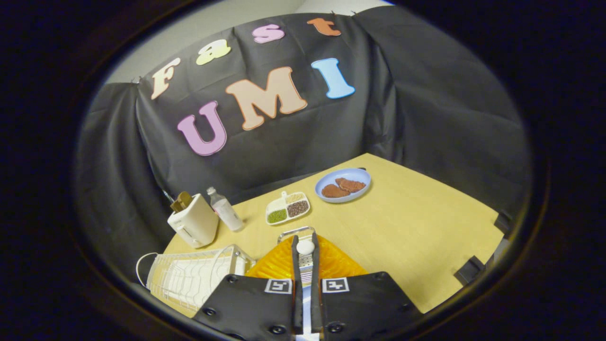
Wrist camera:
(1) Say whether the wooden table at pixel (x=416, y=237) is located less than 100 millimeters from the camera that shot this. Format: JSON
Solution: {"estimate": false}
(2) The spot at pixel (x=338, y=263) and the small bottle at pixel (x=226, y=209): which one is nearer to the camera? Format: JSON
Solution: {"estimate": "spot at pixel (x=338, y=263)"}
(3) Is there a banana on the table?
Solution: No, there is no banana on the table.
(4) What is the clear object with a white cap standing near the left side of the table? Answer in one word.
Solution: Bottle
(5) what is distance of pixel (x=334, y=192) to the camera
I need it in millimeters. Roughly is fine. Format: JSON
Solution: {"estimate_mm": 505}
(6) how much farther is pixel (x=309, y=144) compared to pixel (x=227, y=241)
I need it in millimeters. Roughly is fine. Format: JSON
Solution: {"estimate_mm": 355}
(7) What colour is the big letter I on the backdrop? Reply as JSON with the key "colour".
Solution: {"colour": "blue"}
